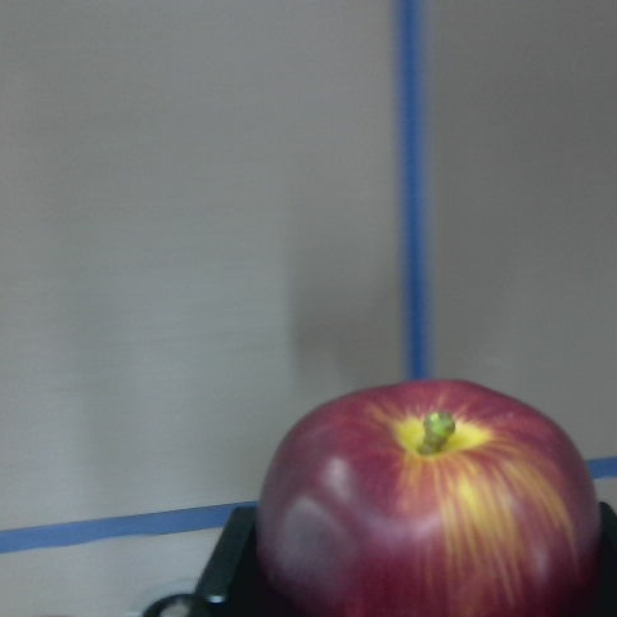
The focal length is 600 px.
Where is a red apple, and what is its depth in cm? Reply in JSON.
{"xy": [477, 523], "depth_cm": 12.2}
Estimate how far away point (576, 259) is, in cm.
26.9
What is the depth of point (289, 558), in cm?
13.1
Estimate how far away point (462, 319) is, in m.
0.267
